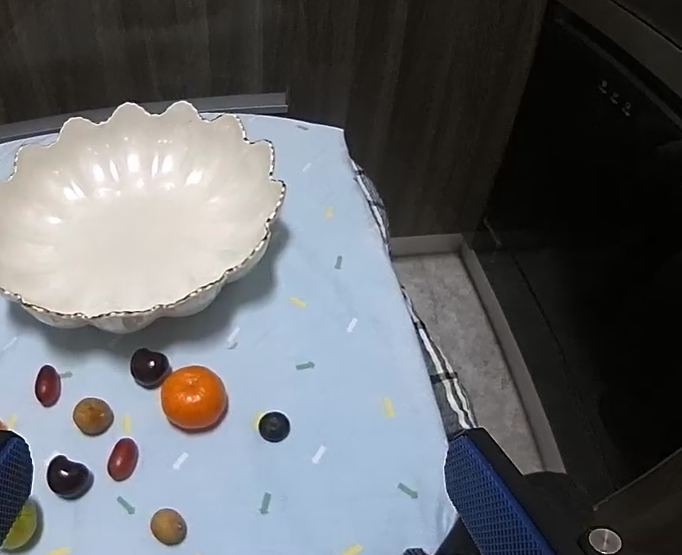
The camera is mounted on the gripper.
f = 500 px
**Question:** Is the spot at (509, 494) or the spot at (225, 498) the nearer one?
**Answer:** the spot at (509, 494)

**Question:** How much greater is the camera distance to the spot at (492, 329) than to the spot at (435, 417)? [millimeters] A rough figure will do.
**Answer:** 687mm

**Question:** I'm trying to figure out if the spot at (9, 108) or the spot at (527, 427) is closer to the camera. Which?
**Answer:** the spot at (9, 108)

